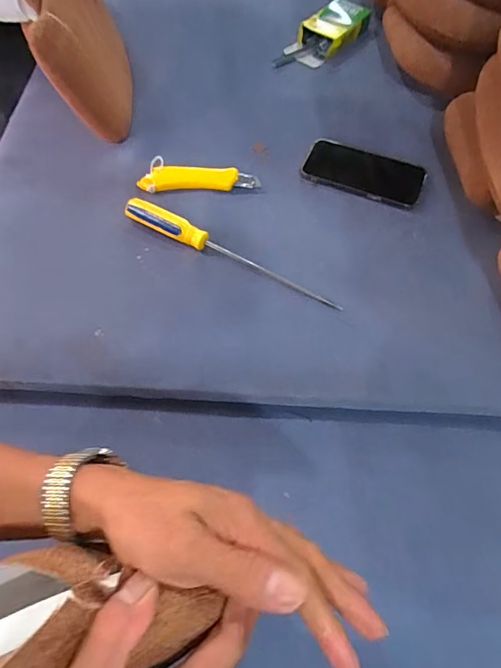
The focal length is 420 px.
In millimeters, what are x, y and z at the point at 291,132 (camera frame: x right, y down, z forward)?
(60, -302, 603)

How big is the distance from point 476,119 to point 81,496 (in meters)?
0.58

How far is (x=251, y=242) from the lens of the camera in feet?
1.73

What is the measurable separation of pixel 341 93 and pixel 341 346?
1.402ft

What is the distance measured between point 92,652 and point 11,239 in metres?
0.51

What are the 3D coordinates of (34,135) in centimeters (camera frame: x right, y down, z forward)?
(-32.0, -29.4, 57.8)

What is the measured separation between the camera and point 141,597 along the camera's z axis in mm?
222

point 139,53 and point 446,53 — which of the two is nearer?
point 446,53

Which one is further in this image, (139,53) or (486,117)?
(139,53)

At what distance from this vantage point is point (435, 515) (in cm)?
45.9

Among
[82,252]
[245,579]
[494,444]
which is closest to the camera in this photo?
[245,579]

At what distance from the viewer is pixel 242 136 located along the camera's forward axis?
60.3cm

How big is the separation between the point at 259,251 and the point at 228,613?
0.38 meters

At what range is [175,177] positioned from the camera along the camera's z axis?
55.8 cm

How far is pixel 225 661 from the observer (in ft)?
0.77

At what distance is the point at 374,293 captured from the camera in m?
0.51

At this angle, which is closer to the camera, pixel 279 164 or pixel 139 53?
pixel 279 164

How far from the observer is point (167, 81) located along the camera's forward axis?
68.7cm

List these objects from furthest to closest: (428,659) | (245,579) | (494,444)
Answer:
(494,444), (428,659), (245,579)

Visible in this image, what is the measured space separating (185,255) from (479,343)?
0.36 meters

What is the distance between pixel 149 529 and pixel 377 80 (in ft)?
2.32

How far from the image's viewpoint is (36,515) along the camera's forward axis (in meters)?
0.27

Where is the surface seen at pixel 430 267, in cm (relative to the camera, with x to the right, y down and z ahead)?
(22.3, -8.6, 53.4)
